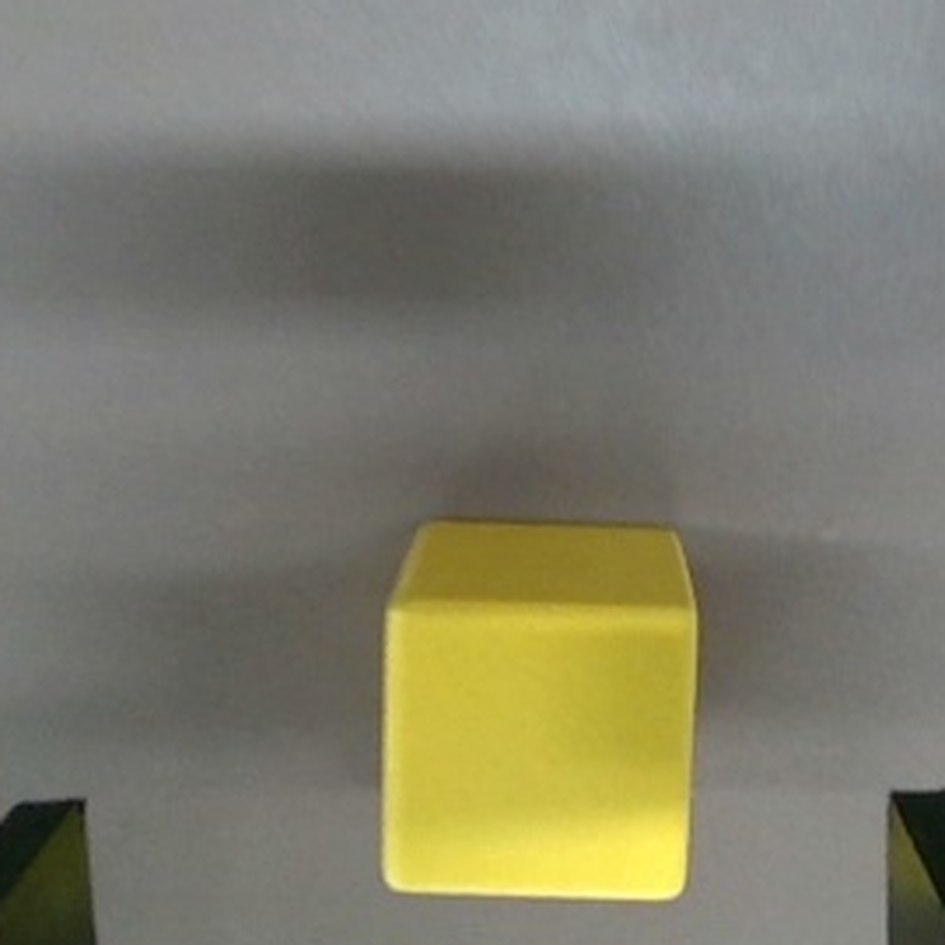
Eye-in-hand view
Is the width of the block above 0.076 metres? nope
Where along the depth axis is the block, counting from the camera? About 0.219 metres from the camera.
